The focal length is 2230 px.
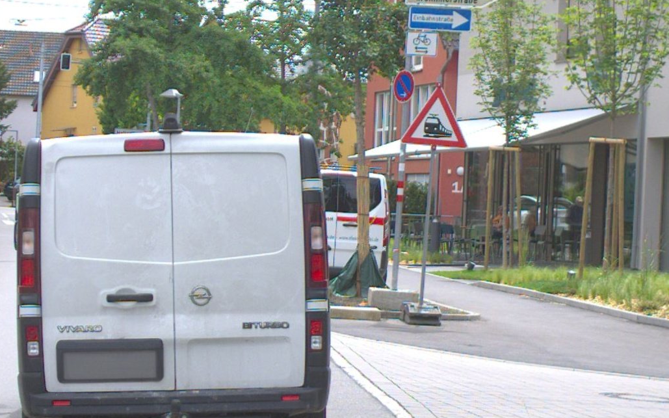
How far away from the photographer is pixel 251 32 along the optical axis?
76366 millimetres

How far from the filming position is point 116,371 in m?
12.4

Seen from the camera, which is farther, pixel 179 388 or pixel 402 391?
pixel 402 391

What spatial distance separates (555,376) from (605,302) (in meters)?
10.9

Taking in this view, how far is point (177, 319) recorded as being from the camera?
12.5m

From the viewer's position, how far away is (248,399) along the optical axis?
12481 millimetres

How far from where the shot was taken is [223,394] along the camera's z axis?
41.0ft

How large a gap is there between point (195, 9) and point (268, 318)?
57340 mm

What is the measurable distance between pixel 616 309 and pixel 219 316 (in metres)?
19.3

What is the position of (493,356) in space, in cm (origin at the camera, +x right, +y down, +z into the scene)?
(171, 157, 2397)

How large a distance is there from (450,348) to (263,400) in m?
12.3

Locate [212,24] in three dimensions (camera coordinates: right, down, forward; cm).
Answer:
(-423, -638, 7753)

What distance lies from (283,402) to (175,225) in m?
1.16

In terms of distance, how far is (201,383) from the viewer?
12460mm

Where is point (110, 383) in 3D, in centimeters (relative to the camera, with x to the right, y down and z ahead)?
(-126, 98, 1252)

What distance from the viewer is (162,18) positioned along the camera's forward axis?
224 ft

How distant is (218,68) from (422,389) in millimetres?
50012

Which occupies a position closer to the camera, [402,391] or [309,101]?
[402,391]

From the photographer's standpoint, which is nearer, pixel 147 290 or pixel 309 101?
pixel 147 290

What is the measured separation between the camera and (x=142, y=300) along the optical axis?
12.4 metres

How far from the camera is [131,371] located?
40.8 ft

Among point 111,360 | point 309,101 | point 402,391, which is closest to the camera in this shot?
point 111,360

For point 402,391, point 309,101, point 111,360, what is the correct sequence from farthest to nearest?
point 309,101 > point 402,391 > point 111,360
